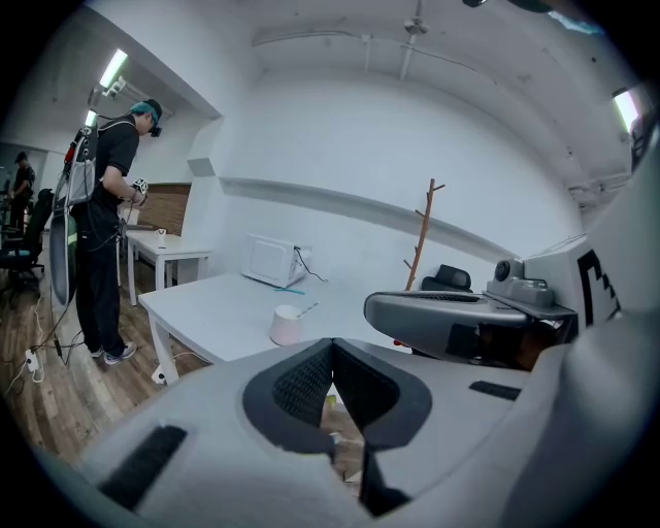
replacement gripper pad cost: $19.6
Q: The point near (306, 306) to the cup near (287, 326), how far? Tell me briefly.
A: I get 31.3 centimeters.
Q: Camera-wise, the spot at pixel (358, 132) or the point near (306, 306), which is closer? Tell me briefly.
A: The point near (306, 306) is in front.
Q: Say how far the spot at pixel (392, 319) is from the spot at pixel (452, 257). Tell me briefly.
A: 156.4 centimeters or so.
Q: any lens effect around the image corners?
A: yes, dark fisheye vignetting
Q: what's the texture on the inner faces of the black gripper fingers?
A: a fine bumpy grid
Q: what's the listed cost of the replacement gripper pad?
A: $19.6
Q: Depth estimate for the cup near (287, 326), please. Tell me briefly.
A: It's roughly 38.0 centimeters from the lens.
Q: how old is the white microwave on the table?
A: can't tell from the photo
